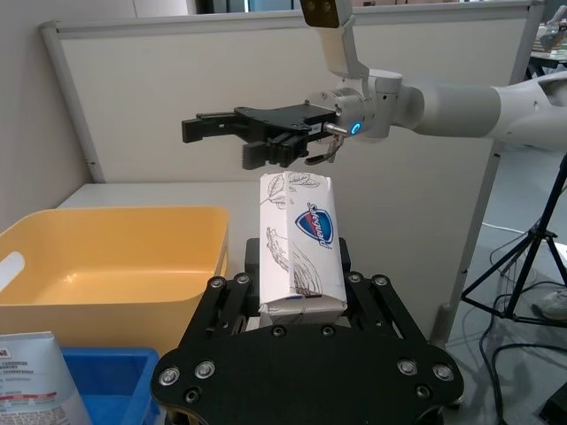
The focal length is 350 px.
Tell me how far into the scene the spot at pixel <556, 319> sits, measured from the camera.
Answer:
1.308 m
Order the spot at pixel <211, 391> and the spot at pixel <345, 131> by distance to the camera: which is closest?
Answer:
the spot at pixel <211, 391>
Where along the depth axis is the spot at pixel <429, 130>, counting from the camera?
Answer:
0.422 m
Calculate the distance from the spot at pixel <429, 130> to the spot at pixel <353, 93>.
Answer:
0.111 m
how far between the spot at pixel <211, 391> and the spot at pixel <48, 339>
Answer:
0.188 m
